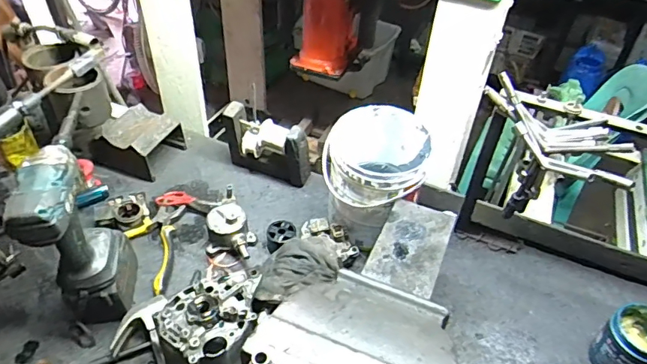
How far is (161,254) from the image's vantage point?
2.885ft

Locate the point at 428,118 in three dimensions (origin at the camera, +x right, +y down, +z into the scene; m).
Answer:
(0.226, -0.136, 1.010)

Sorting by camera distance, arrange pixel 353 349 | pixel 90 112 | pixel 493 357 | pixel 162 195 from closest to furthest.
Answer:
1. pixel 353 349
2. pixel 493 357
3. pixel 90 112
4. pixel 162 195

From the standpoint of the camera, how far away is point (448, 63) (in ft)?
2.94

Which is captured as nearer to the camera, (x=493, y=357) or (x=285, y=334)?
(x=285, y=334)

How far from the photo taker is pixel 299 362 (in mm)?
439

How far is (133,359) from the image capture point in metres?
0.73

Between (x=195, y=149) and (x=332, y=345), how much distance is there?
0.73 metres

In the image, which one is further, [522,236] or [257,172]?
[257,172]

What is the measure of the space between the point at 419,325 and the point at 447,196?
464mm

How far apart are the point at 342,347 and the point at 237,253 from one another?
0.44 meters

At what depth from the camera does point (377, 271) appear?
666 mm

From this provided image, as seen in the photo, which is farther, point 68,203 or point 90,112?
point 90,112

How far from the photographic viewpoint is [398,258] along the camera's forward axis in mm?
687

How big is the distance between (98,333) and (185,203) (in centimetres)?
27.6

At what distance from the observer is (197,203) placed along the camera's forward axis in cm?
95.1

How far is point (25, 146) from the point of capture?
36.89 inches

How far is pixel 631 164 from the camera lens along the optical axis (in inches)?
50.78

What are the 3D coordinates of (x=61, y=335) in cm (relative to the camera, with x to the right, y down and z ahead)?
(-40.3, 23.7, 76.5)

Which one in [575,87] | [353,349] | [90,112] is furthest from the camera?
[575,87]

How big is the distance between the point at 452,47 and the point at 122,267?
26.84 inches

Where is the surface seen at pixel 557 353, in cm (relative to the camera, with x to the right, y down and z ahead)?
(38.2, 28.0, 75.9)

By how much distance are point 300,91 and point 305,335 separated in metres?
2.16
